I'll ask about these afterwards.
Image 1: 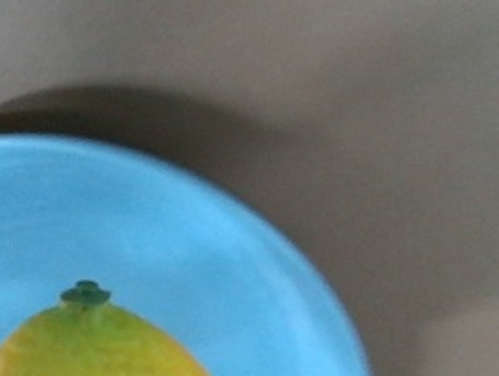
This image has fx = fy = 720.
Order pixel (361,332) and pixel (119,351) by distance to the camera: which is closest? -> That would be pixel (119,351).
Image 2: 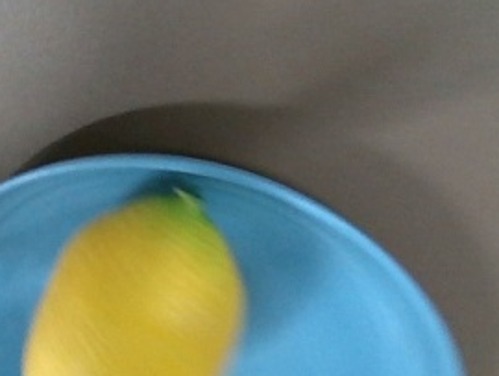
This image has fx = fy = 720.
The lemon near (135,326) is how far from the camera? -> That's 191 mm.
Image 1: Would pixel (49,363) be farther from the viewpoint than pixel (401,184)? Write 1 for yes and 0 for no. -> 0
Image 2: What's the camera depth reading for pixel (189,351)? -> 198 mm or so.
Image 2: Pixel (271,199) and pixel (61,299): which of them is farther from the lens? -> It's pixel (271,199).
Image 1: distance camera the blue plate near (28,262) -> Roughly 243 mm.
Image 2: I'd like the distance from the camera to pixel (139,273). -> Roughly 193 mm.
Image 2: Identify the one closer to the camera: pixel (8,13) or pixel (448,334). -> Pixel (8,13) is in front.
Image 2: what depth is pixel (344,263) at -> Estimated at 239 mm.
